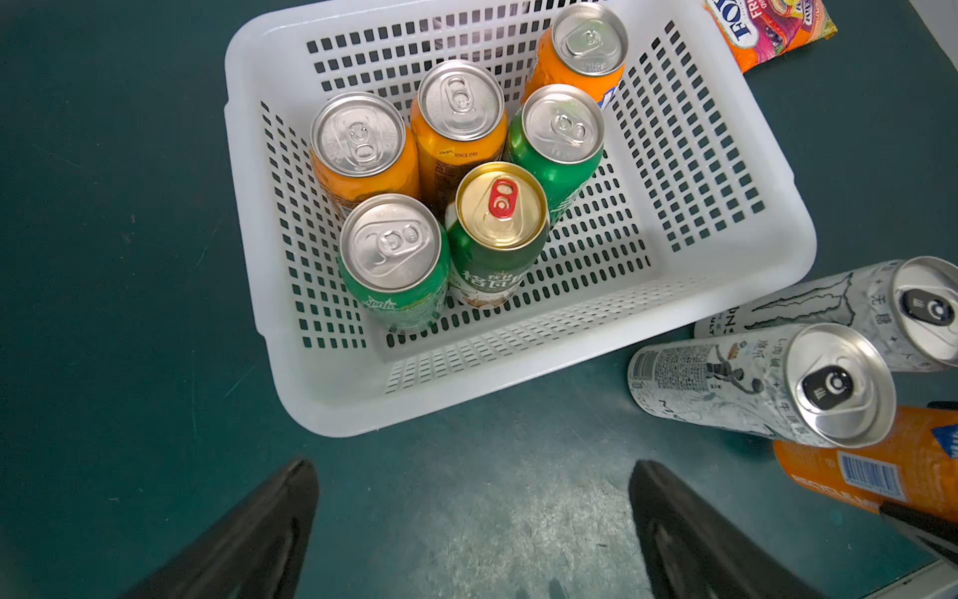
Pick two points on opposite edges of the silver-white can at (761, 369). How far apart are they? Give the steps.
True size ≈ 5.2 cm
Edge pixels: (760, 434), (763, 329)
Size in the image = sqrt((763 - 760)^2 + (434 - 329)^2) = 105 px
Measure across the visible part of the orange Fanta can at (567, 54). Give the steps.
True size ≈ 5.9 cm
Edge pixels: (538, 45), (622, 73)
Size in the image = sqrt((622 - 538)^2 + (73 - 45)^2) = 89 px
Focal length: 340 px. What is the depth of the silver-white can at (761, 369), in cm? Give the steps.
Distance from the camera = focal length * true size / size in the image = 340 * 5.2 / 105 = 16.8 cm
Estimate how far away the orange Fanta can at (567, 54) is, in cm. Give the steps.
Distance from the camera = focal length * true size / size in the image = 340 * 5.9 / 89 = 22.5 cm
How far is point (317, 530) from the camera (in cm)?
25.3
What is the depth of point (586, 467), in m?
0.277
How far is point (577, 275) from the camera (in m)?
0.310
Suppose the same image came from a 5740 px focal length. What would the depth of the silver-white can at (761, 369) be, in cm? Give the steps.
Distance from the camera = focal length * true size / size in the image = 5740 * 5.2 / 105 = 284.3 cm
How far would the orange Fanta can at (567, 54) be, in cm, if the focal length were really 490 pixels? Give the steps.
Distance from the camera = focal length * true size / size in the image = 490 * 5.9 / 89 = 32.5 cm
